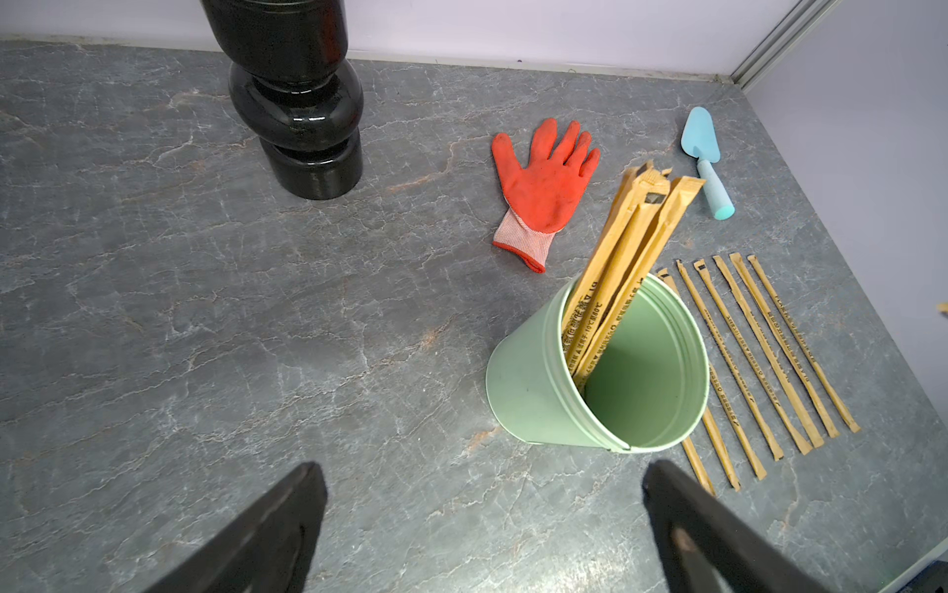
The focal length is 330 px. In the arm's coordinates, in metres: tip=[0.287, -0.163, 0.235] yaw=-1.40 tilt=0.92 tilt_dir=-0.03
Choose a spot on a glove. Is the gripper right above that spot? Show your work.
Glove: at (544, 188)
Where the gripper would land: (414, 463)
Offset right in the picture ≈ 0.137 m
Offset up in the picture ≈ 0.291 m
Picture right, in the arm's axes = (cos(yaw), sin(yaw)) = (cos(-1.40), sin(-1.40)) = (0.170, -0.985)
Picture up, in the arm's axes = (-sin(yaw), cos(yaw)) = (0.985, 0.170)
Move = offset right × picture right + offset up × picture up = 0.137 × (0.170, -0.985) + 0.291 × (0.985, 0.170) = (0.310, -0.085) m
Goal = tip + move = (0.287, -0.163) + (0.310, -0.085) = (0.597, -0.248) m
Distance to move = √(0.310² + (-0.085)²) = 0.321 m
Lined up (within 0.02 m)? 0.321 ≥ 0.02, so no
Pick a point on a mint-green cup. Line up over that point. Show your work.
Mint-green cup: at (666, 400)
Where the gripper would land: (414, 463)
Offset right in the picture ≈ 0.155 m
Offset up in the picture ≈ 0.037 m
Picture right, in the arm's axes = (cos(yaw), sin(yaw)) = (cos(-1.40), sin(-1.40)) = (0.170, -0.985)
Picture up, in the arm's axes = (-sin(yaw), cos(yaw)) = (0.985, 0.170)
Move = offset right × picture right + offset up × picture up = 0.155 × (0.170, -0.985) + 0.037 × (0.985, 0.170) = (0.063, -0.146) m
Goal = tip + move = (0.287, -0.163) + (0.063, -0.146) = (0.350, -0.309) m
Distance to move = √(0.063² + (-0.146)²) = 0.159 m
Lined up before the move (within 0.02 m)? 0.159 ≥ 0.02, so no
